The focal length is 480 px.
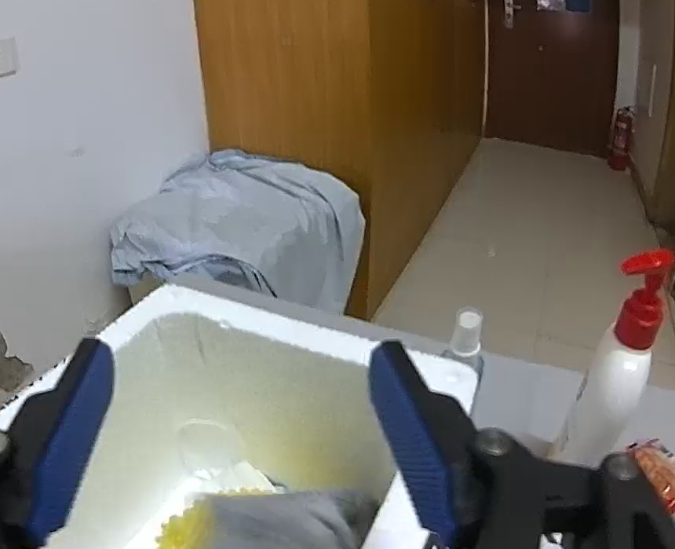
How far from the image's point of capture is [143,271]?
116.8 centimetres

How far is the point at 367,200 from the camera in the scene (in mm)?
1432

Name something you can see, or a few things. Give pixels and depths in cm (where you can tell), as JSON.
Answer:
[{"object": "folded cloth", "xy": [286, 535]}, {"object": "draped sheet", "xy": [239, 222], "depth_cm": 120.5}, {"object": "pump bottle", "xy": [619, 371], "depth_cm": 23.4}, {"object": "foam box", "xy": [428, 379]}]

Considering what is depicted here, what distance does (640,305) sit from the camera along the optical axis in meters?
0.229

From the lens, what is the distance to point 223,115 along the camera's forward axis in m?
1.481

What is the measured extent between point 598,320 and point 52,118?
1.929m

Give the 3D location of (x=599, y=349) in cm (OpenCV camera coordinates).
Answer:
(15.8, 4.8, 25.5)

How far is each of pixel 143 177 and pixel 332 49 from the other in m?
0.665

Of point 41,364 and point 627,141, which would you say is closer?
point 41,364

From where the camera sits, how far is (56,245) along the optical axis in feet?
3.567

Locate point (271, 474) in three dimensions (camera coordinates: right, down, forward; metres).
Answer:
(-0.035, 0.121, 0.271)

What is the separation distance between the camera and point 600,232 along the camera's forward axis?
7.398 feet

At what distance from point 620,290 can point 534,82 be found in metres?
2.030

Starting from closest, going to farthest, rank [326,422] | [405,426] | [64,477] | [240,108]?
[64,477] → [405,426] → [326,422] → [240,108]

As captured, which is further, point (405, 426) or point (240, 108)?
point (240, 108)

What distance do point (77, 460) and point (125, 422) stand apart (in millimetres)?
162

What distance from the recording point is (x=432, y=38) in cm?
175.0

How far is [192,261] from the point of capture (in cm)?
111.7
